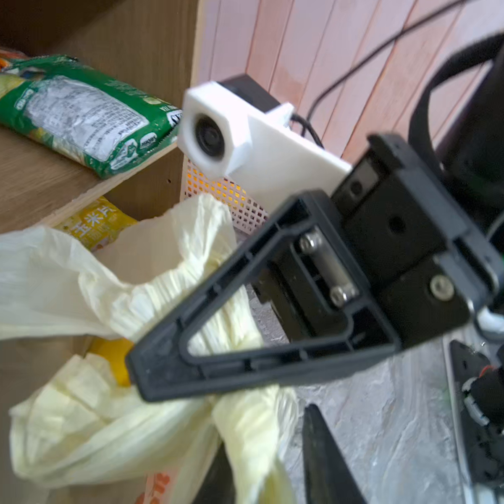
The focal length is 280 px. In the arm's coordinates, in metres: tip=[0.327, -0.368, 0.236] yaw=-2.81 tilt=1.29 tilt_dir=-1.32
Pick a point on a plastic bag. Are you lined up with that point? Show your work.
Plastic bag: pixel (20, 284)
Where the gripper would land, going straight down: (273, 422)
Gap right in the picture ≈ -0.088 m
Gap up in the picture ≈ 0.028 m
Picture right, in the arm's axes = (cos(yaw), sin(yaw)) = (cos(-2.81), sin(-2.81)) = (-0.946, -0.326)
Picture up, in the arm's axes = (-sin(yaw), cos(yaw)) = (0.326, -0.946)
Move = gap right × picture right + gap up × picture up = -0.088 × (-0.946, -0.326) + 0.028 × (0.326, -0.946) = (0.092, 0.002) m
Target = tip + move = (0.327, -0.368) + (0.092, 0.002) = (0.419, -0.366) m
Distance to move = √(0.092² + 0.002²) = 0.092 m
Lined up (within 0.02 m)? 0.092 ≥ 0.02, so no
